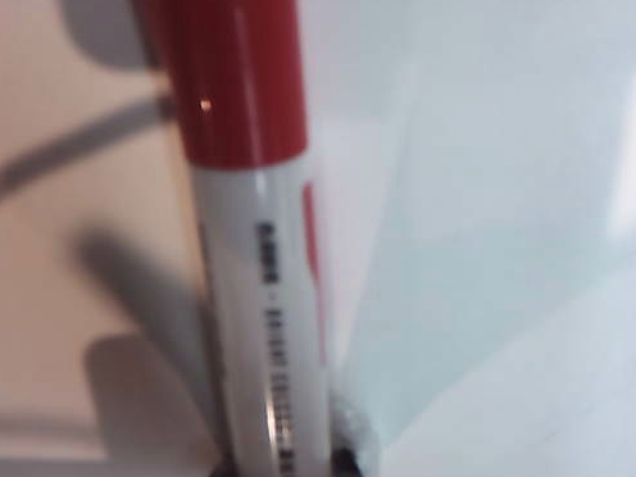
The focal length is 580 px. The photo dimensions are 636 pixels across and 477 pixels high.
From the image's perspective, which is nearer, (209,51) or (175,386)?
(209,51)

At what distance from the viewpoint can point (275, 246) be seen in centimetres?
7.4

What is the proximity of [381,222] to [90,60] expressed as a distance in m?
0.045

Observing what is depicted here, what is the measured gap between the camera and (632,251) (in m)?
0.084

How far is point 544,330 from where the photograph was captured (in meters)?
0.092

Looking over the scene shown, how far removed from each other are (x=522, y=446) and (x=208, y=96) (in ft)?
0.270

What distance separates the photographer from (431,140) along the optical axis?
0.078 meters

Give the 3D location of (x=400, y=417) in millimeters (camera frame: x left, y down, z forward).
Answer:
(-15, 31, 103)

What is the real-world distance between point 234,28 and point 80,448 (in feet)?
0.280

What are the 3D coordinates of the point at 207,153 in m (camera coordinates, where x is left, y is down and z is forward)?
(0.013, -0.010, 0.068)

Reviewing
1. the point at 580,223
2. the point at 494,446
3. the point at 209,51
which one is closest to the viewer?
the point at 209,51

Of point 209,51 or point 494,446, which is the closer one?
point 209,51

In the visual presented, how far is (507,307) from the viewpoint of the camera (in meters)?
0.090

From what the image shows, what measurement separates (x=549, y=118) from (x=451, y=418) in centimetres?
5.5

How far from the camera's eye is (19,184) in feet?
0.282

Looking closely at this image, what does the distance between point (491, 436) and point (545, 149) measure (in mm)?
54

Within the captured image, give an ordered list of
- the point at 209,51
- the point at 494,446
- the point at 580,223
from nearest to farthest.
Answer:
the point at 209,51 → the point at 580,223 → the point at 494,446

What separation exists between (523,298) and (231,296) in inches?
1.78

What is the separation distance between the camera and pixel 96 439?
0.109 m

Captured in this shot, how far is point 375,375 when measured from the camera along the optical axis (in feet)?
0.324

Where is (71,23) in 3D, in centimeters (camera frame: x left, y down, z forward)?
(3.1, -2.7, 7.5)

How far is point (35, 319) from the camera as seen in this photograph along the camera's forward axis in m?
0.097

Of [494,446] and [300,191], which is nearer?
[300,191]
